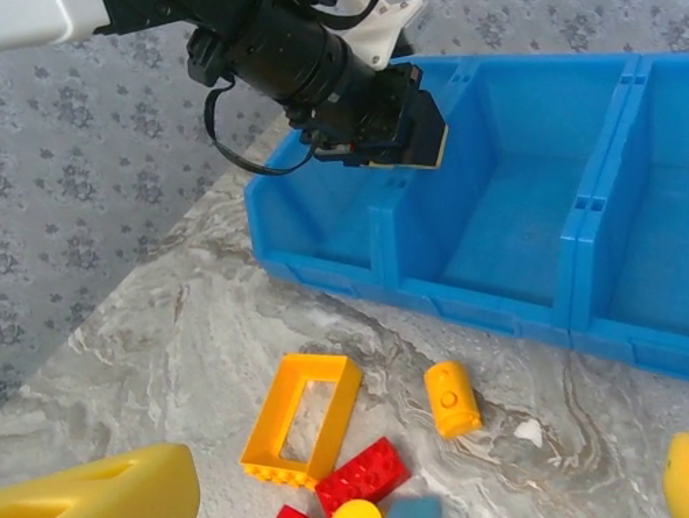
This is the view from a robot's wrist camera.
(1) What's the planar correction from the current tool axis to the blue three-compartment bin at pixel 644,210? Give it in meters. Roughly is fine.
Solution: right: 0.20 m and down: 0.09 m
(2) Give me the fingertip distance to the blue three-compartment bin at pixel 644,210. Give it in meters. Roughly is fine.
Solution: about 0.43 m
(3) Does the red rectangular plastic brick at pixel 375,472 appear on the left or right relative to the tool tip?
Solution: left
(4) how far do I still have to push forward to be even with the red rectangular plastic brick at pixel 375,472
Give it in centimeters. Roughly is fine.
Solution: about 21 cm
